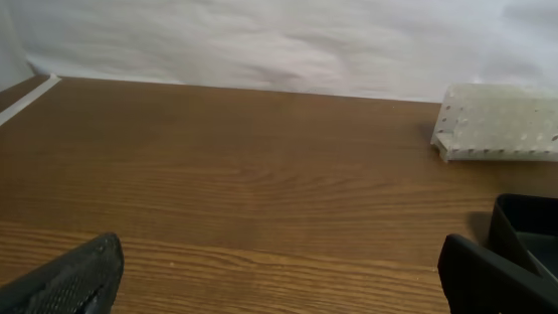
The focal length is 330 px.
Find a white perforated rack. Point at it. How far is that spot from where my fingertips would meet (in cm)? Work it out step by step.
Where the fingertips would meet: at (279, 254), depth: about 9.6 cm
White perforated rack: at (503, 122), depth: about 42.2 cm
Forward = object depth - fingertip depth = 42.2 - 9.6 = 32.6 cm
Right of the fingertips: about 29.3 cm
Down from the fingertips: about -5.1 cm
Distance = sqrt(forward^2 + right^2 + down^2) = sqrt(32.6^2 + 29.3^2 + (-5.1)^2) = 44.1 cm
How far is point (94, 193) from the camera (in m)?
0.369
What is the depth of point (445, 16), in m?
0.546
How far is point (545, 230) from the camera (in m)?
0.328
